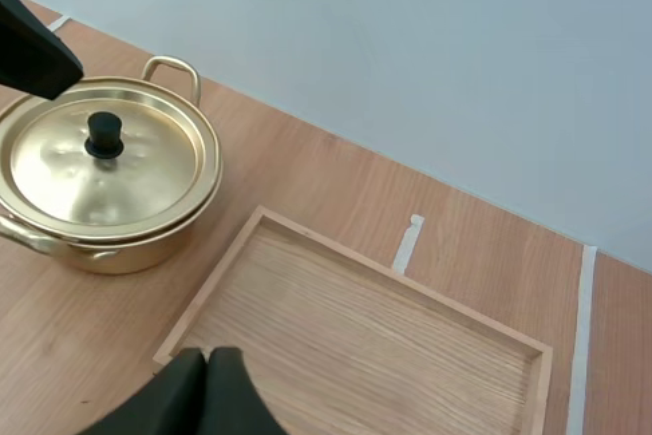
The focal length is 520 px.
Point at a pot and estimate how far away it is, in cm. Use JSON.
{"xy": [105, 238], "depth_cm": 33.4}
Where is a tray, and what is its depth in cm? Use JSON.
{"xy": [367, 359], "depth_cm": 38.6}
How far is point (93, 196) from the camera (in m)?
0.354
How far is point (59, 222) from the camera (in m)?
0.335
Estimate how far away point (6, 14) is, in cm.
17.8
